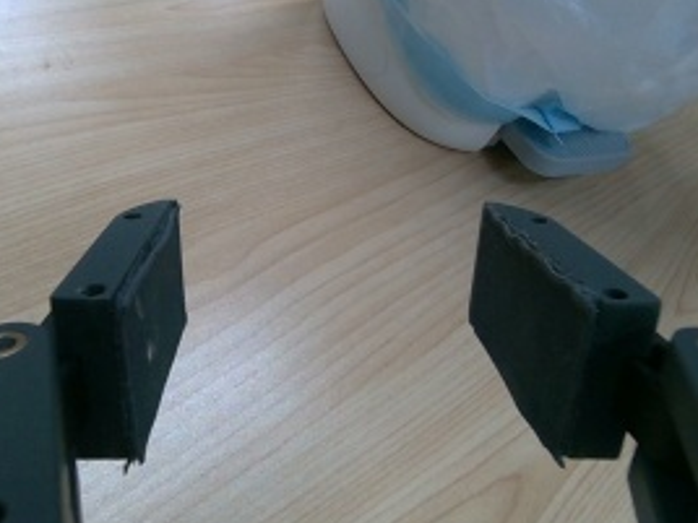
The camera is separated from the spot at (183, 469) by 17.2 cm.
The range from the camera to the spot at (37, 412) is 5.8 cm.
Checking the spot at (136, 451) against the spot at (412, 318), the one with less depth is the spot at (136, 451).
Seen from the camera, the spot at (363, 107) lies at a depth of 30.9 cm.
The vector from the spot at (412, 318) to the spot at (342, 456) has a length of 6.7 cm.
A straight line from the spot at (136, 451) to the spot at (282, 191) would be 18.3 cm long.
